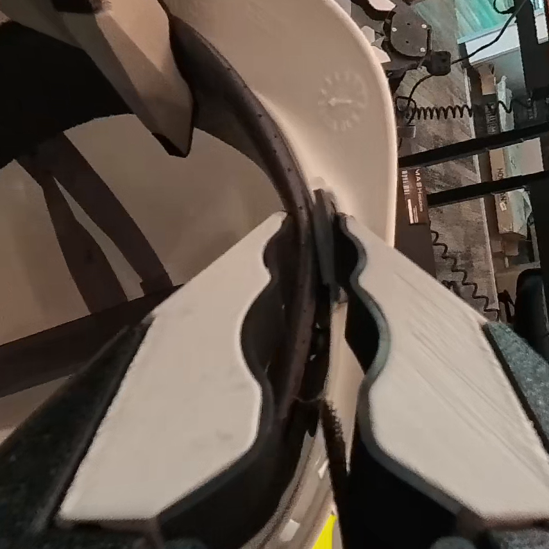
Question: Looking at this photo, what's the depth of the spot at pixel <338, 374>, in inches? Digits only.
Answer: 5.8

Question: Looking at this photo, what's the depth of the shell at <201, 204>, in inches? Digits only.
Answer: 8.5

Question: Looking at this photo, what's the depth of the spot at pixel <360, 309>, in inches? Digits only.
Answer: 4.0

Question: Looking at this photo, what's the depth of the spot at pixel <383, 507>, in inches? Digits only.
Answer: 2.8

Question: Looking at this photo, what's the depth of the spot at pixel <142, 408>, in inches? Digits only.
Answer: 3.1

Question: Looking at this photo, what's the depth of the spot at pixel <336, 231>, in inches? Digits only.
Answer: 5.1

